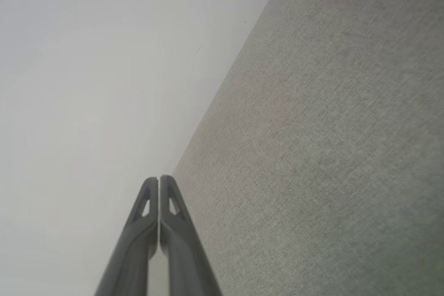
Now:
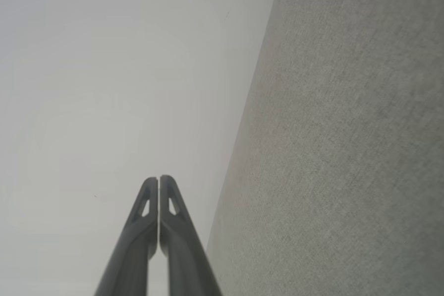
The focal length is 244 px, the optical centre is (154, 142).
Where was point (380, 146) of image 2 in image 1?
[289, 196]
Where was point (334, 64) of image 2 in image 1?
[272, 123]
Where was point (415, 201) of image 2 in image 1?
[304, 243]
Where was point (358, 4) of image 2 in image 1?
[299, 83]
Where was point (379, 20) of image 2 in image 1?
[310, 101]
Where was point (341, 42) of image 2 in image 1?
[280, 107]
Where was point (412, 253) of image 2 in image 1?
[295, 284]
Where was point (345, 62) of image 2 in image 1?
[279, 124]
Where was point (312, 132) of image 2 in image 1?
[243, 173]
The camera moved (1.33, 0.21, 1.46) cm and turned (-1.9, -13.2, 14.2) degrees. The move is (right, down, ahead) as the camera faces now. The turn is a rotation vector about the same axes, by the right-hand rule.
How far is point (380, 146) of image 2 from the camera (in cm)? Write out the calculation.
In image 1: (289, 196)
Lens distortion: too large to triangulate
Depth ≈ 13.9 cm
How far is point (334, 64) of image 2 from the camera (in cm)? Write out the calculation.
In image 1: (272, 123)
Lens distortion: small
Without the rotation = (272, 123) rotated by (1.9, 13.2, -14.2) degrees = (341, 71)
Parallax in x = 341 − 334 = 7 px, too small to triangulate
Depth ≈ 17.9 cm
